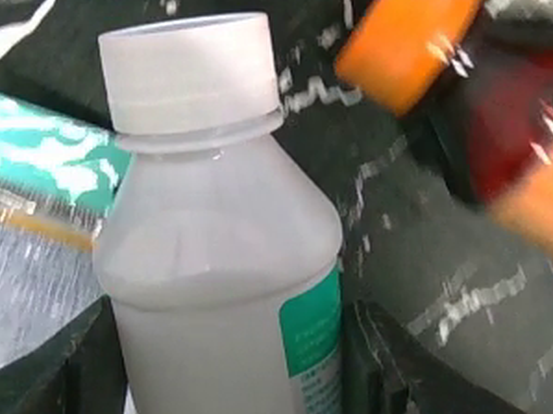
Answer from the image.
depth at point (158, 361) ... 12.7 centimeters
range to point (224, 342) ... 12.1 centimeters
range to point (335, 353) ... 13.1 centimeters
estimated depth of point (97, 180) ... 17.8 centimeters
sensor-to-point (163, 102) distance ... 11.8 centimeters
